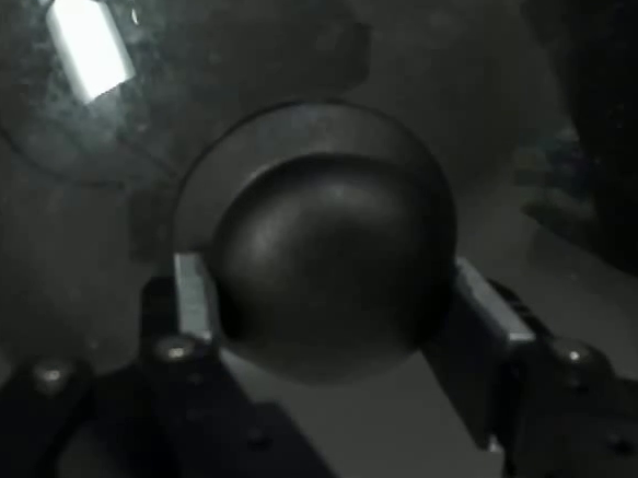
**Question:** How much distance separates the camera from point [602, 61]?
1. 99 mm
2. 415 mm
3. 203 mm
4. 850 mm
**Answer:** 3

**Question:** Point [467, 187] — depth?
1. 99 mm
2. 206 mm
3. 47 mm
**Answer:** 2

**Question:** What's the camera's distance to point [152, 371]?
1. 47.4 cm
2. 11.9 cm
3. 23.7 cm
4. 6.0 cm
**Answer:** 2

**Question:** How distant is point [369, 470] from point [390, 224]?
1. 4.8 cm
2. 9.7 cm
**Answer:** 2

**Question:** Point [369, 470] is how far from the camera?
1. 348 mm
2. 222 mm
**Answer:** 2

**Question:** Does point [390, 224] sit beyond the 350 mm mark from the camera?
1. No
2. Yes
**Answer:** 1

